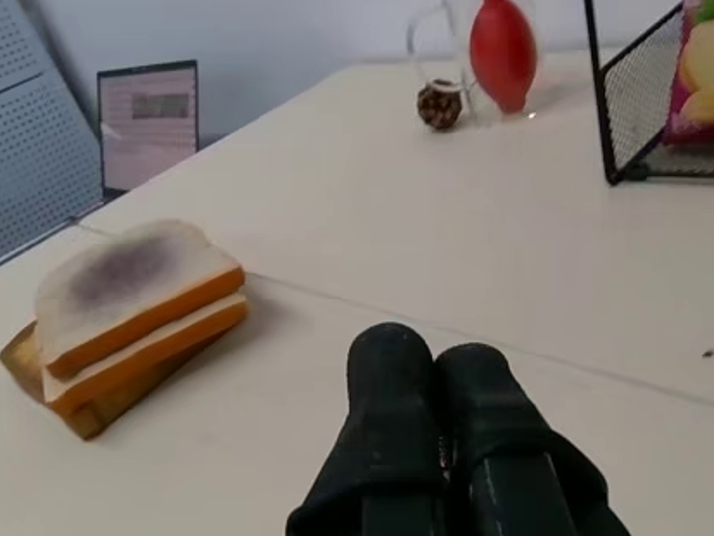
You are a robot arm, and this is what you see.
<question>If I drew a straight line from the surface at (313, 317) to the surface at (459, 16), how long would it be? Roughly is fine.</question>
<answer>It comes to 0.27 m.</answer>
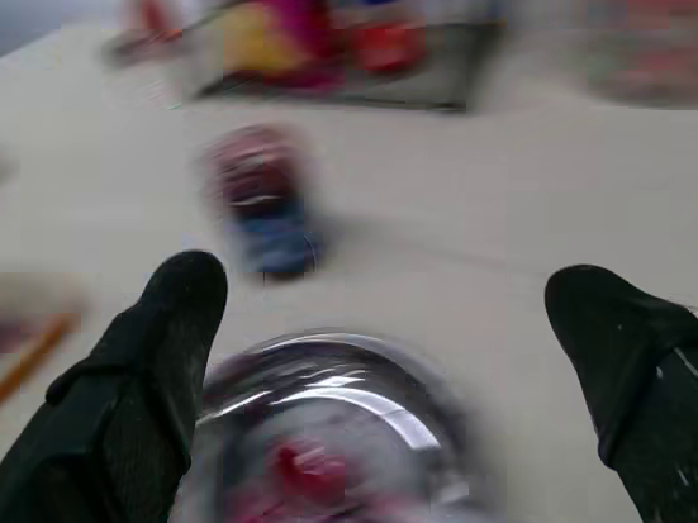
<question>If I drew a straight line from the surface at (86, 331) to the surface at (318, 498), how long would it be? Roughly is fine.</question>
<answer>It comes to 0.18 m.</answer>
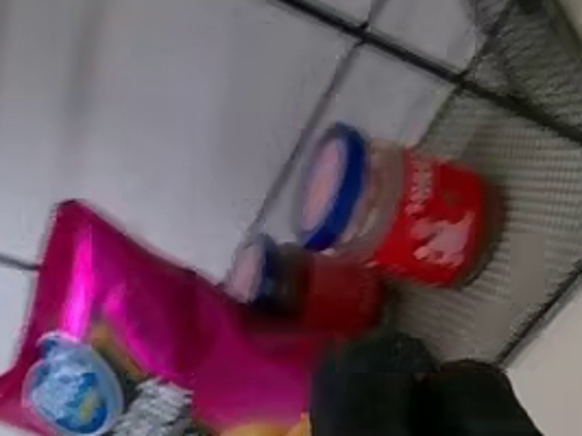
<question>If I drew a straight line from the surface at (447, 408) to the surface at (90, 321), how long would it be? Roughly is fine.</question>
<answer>It comes to 0.30 m.</answer>
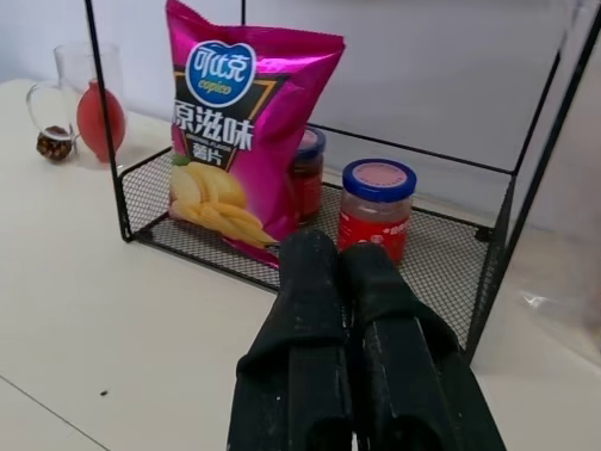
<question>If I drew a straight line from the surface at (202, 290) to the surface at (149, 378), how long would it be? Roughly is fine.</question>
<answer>It comes to 0.09 m.</answer>
